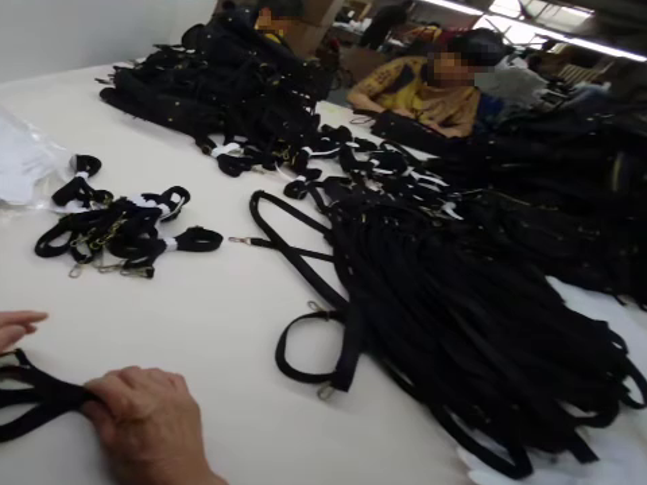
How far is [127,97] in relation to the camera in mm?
924

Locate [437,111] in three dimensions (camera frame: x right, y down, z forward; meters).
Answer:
(0.458, -0.715, 1.858)

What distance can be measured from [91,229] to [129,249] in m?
0.07

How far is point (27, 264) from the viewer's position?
0.50m

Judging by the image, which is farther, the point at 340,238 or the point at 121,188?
the point at 340,238

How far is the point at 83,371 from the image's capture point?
1.417 ft

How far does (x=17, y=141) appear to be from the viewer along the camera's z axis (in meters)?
0.59

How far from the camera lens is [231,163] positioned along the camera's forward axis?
94.0 centimetres

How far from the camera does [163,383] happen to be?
0.41 m

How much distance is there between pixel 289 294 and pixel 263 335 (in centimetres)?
9.9

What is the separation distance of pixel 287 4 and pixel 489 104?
6.25m

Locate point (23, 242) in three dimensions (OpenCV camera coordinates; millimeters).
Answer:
(-393, 8, 506)

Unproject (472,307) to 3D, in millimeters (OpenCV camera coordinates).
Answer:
(189, 110, 681)

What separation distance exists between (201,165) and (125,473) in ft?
2.30

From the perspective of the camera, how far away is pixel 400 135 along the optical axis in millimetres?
1606

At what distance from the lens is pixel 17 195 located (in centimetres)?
54.4

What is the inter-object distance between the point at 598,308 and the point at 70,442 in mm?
940

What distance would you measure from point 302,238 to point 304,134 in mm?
507

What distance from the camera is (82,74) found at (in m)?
1.05
